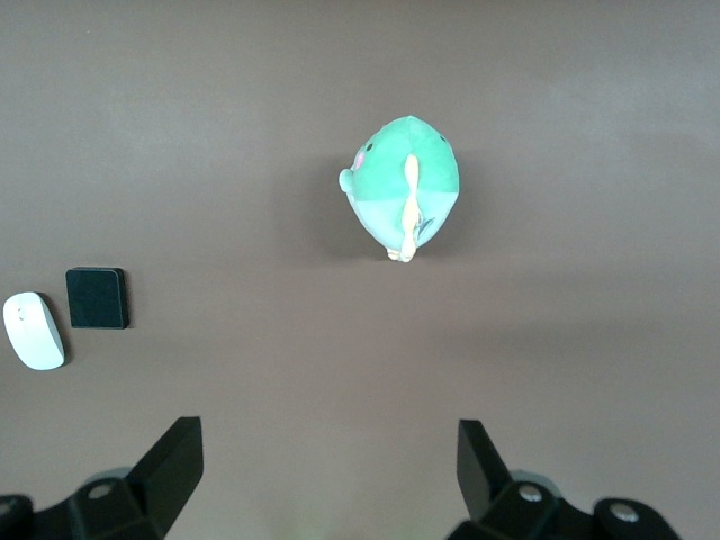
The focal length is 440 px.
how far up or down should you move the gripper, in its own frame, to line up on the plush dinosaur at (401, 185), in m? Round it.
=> up: 0.11
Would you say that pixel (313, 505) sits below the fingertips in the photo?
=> yes
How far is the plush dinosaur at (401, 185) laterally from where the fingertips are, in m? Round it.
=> right: 0.05
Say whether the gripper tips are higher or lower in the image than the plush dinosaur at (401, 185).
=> lower
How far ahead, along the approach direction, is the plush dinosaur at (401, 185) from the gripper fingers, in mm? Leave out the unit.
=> 239
